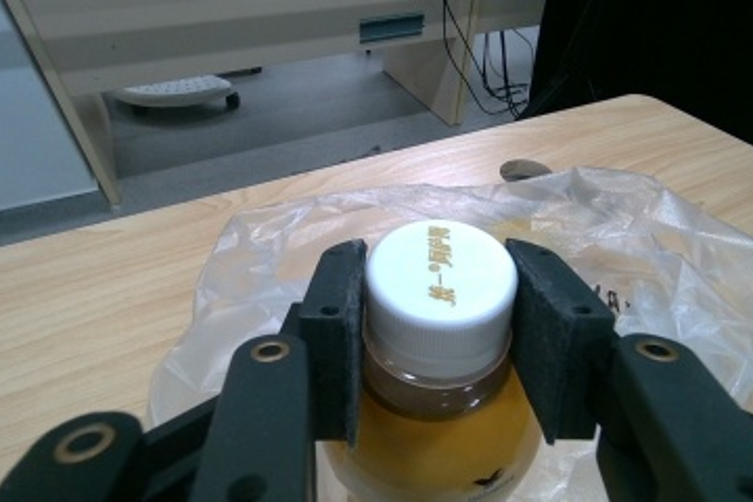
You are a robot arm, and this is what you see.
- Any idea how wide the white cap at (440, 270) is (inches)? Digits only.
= 1.1
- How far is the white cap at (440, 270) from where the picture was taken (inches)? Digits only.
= 3.6
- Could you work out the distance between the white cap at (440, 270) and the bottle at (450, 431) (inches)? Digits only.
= 1.3
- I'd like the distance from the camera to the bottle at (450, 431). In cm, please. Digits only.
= 9.1
